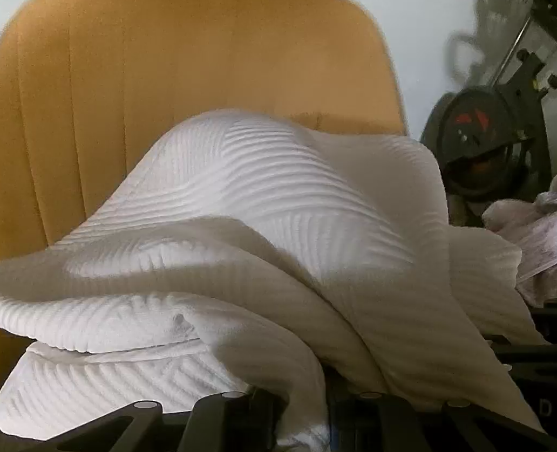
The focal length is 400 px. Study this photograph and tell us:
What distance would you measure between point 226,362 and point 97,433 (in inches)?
1.79

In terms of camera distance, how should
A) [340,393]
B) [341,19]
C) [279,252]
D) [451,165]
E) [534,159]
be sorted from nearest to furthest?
[340,393]
[279,252]
[341,19]
[534,159]
[451,165]

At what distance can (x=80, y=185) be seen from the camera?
34.6 centimetres

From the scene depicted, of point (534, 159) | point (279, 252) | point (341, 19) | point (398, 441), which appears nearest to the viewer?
point (398, 441)

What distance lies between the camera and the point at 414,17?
1.316 meters

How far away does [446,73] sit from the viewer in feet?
5.042

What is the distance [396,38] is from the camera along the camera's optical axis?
54.26 inches

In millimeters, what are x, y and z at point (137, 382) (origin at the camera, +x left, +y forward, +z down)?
(47, 118, 49)

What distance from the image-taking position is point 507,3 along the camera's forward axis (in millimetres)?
1293

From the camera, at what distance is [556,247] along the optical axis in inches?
15.63

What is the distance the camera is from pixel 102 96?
32.3 cm

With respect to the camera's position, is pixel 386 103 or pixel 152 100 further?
pixel 386 103

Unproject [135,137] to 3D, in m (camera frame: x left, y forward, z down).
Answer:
(0.132, 0.352, -0.085)

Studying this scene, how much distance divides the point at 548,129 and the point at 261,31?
3.980 feet

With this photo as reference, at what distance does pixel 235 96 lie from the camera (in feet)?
1.215

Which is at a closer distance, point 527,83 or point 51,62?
point 51,62

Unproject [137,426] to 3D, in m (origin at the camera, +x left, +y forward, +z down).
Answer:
(0.033, 0.078, 0.044)

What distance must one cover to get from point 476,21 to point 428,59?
27.8 centimetres

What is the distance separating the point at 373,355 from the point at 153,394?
7.0 centimetres

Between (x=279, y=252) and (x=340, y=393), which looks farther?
(x=279, y=252)

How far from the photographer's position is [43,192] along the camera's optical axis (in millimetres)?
328

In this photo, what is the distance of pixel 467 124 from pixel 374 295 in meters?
1.505

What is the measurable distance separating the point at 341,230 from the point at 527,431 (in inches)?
3.26
